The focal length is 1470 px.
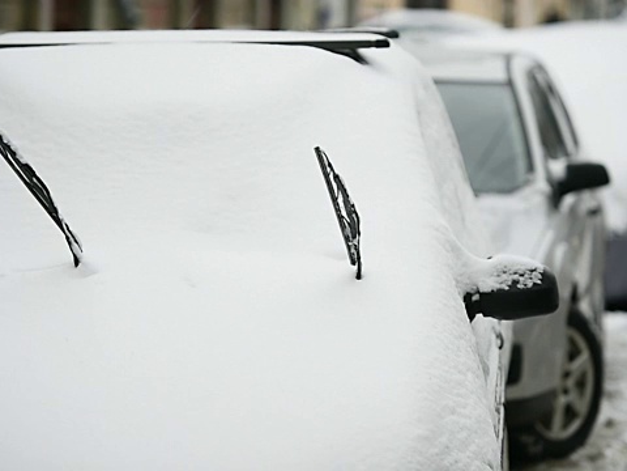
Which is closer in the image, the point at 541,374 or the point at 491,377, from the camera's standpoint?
the point at 491,377

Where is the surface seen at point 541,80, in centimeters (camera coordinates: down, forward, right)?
(-76, 718, 112)

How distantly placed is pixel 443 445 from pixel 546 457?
3389 mm

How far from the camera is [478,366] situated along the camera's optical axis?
128 inches

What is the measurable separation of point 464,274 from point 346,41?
881 millimetres

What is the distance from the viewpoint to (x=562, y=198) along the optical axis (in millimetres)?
6246

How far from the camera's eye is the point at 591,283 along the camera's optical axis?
6613mm

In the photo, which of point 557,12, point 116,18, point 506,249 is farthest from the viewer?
point 557,12

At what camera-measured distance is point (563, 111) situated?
729cm

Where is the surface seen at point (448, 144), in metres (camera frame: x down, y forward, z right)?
(-0.27, 4.28, 0.39)

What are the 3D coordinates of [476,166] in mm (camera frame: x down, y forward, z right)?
(-296, 6336, 703)

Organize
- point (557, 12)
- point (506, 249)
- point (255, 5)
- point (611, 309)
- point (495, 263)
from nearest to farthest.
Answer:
point (495, 263)
point (506, 249)
point (611, 309)
point (255, 5)
point (557, 12)

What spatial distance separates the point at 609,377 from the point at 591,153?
5.55 feet

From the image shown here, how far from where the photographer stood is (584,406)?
630 centimetres

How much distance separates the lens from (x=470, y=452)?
114 inches

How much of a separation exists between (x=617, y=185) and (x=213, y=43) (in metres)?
4.89

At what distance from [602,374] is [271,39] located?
2874 mm

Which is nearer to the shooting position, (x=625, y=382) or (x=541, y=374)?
(x=541, y=374)

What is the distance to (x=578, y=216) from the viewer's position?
6500mm

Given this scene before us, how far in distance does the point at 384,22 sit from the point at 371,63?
19.0 meters

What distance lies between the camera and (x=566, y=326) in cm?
598

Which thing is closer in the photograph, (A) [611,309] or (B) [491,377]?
(B) [491,377]

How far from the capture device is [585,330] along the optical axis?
626 cm
